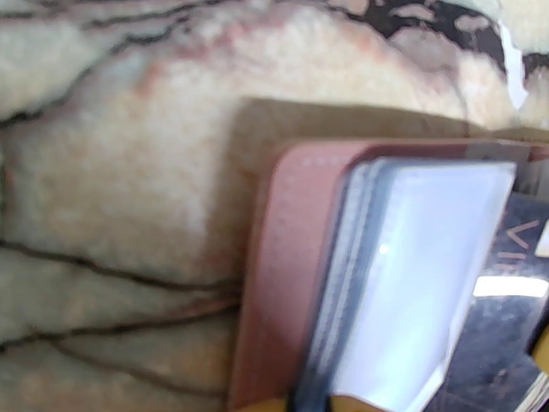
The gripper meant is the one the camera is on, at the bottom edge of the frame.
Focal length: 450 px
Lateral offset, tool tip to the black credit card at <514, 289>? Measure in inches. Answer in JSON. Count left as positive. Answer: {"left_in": -2.5}
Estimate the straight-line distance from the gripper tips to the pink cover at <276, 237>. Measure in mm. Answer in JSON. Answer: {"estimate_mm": 44}
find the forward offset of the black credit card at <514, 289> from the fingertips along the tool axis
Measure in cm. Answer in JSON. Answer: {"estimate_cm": 2.5}
